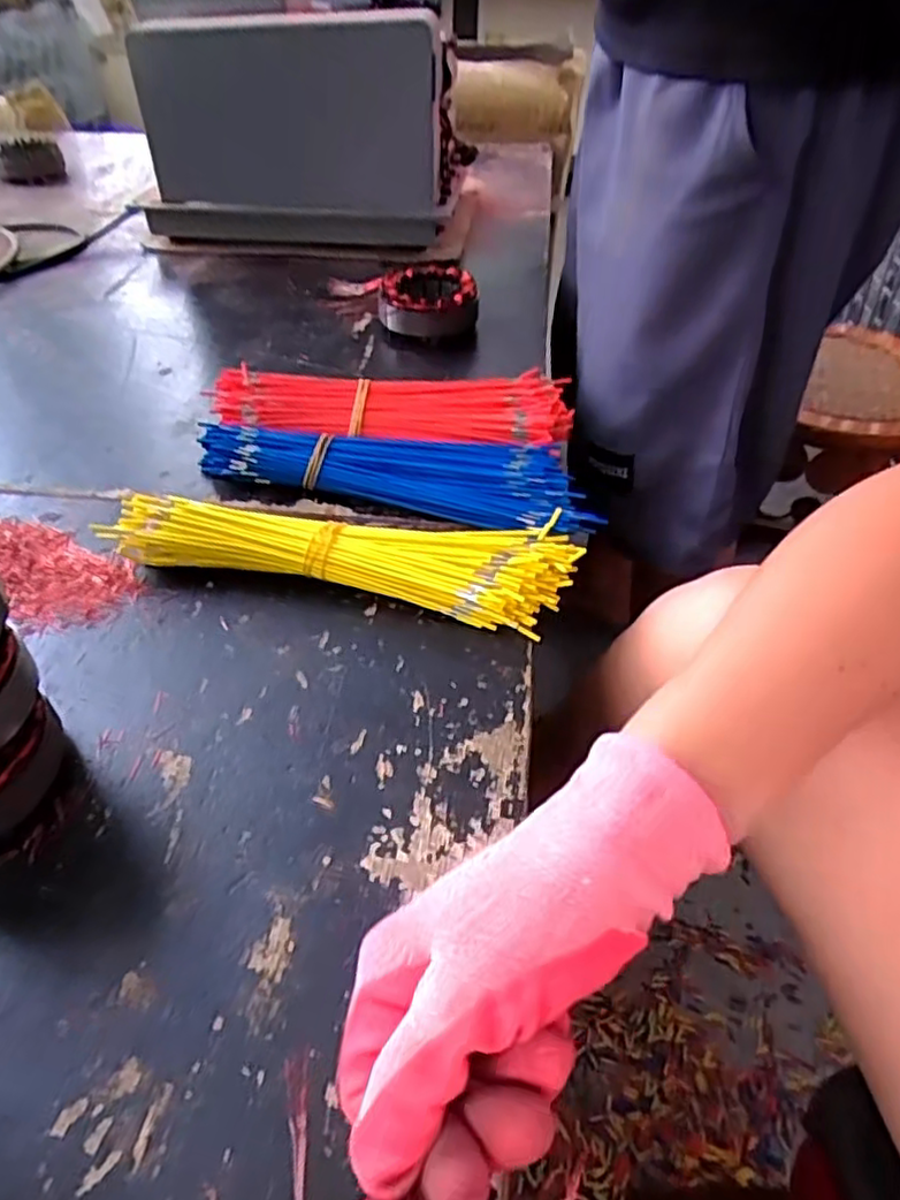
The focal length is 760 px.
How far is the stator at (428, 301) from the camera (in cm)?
68.4
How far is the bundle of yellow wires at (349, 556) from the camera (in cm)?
44.1
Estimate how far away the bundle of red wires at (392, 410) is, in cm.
55.0
